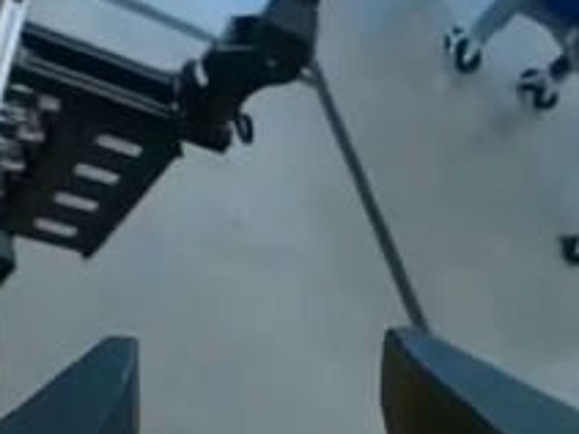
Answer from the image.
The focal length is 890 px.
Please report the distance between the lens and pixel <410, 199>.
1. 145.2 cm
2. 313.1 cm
2. 313.1 cm
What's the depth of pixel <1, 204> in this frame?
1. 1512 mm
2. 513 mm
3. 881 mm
3. 881 mm
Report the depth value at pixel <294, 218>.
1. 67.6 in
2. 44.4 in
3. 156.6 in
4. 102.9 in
4. 102.9 in
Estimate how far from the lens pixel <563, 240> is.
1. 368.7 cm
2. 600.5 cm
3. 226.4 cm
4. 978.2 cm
1. 368.7 cm
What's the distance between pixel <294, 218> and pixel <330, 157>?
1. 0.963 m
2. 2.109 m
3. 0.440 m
3. 0.440 m
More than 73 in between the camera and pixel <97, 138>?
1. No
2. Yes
1. No
